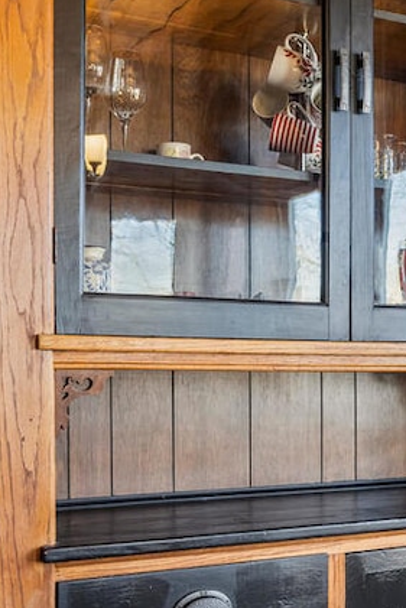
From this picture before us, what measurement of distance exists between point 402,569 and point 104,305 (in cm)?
85

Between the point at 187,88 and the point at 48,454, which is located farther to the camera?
the point at 187,88

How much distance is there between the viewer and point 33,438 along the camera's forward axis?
1.63 metres

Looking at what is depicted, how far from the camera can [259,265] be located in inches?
73.1

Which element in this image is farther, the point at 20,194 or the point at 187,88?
the point at 187,88

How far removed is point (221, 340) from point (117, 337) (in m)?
0.21

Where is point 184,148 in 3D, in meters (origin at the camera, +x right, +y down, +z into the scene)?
(-0.04, -0.31, 1.89)

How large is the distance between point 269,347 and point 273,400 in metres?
0.45

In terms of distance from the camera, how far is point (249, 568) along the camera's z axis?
174cm

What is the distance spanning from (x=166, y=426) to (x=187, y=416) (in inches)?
2.2

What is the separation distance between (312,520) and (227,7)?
107 centimetres

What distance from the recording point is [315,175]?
1894 mm

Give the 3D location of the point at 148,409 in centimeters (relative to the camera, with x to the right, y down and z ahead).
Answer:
(-13, 25, 211)

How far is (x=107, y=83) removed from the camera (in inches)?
71.7

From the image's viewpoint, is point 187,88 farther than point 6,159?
Yes

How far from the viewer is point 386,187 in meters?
1.99

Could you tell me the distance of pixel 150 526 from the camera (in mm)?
1782

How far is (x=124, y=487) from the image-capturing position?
208 centimetres

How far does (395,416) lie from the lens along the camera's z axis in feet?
7.81

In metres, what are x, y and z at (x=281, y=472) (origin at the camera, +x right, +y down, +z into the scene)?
(0.19, 0.42, 2.23)

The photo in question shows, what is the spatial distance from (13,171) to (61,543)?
66 cm
